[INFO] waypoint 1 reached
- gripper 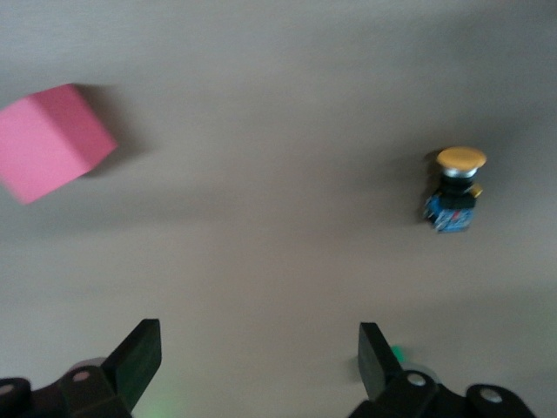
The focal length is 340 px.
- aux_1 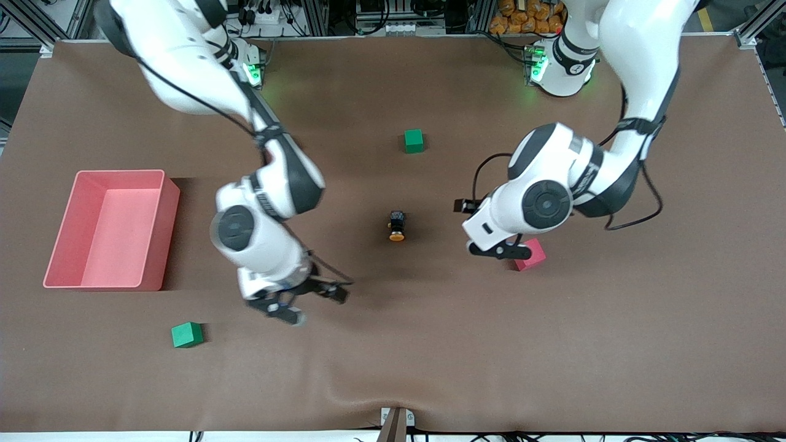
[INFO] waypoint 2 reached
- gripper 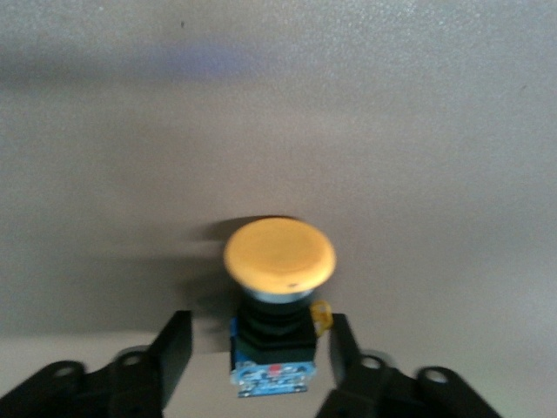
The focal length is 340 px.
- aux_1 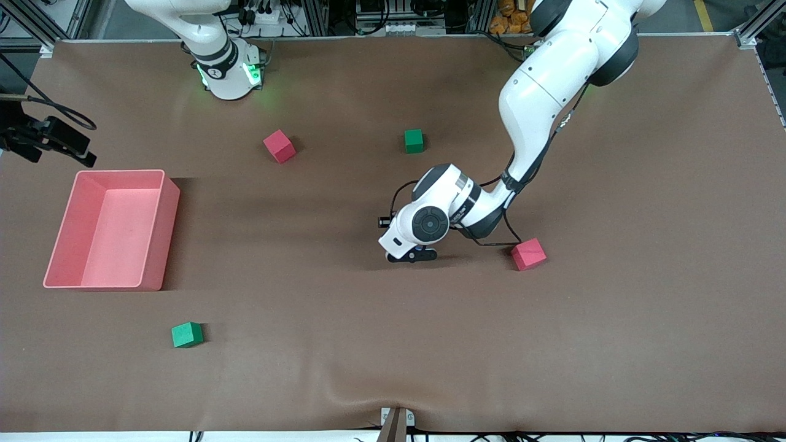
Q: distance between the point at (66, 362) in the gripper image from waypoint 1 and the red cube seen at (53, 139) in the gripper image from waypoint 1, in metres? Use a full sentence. distance from the point at (66, 362) in the gripper image from waypoint 1 to the red cube seen at (53, 139) in the gripper image from waypoint 1 is roughly 0.312 meters
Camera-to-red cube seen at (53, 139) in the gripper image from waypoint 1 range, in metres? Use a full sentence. Relative to the camera, the red cube seen at (53, 139) in the gripper image from waypoint 1 sits at a depth of 0.229 meters.
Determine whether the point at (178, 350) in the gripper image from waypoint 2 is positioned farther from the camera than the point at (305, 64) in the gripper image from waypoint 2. Yes
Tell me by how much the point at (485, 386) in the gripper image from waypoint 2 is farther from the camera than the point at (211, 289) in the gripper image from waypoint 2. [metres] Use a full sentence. The extra depth of the point at (485, 386) in the gripper image from waypoint 2 over the point at (211, 289) in the gripper image from waypoint 2 is 0.075 meters.
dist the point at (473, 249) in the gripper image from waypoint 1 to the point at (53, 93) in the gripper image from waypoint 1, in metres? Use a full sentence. A string stretched from the point at (473, 249) in the gripper image from waypoint 1 to the point at (53, 93) in the gripper image from waypoint 1 would measure 0.426 meters.
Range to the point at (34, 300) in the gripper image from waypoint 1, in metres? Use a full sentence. Relative to the camera, the point at (34, 300) in the gripper image from waypoint 1 sits at a depth of 0.361 meters.
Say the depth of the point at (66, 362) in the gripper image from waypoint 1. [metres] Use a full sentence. The image puts the point at (66, 362) in the gripper image from waypoint 1 at a depth of 0.408 meters.
